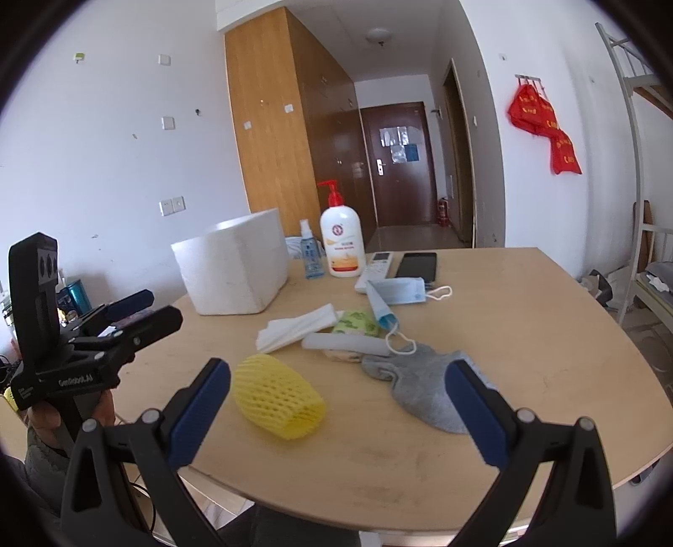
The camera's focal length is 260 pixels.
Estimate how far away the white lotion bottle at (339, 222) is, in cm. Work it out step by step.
Physical span ≈ 19.7 cm
Edges: (332, 180), (349, 277)
Span in the image = √((349 - 332)² + (277 - 180)²) = 98 px
Distance from the camera = focal length · physical span / span in the image = 260 · 19.7 / 98 = 52.3 cm
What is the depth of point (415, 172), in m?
3.662
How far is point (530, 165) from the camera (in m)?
1.138
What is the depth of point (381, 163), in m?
3.738
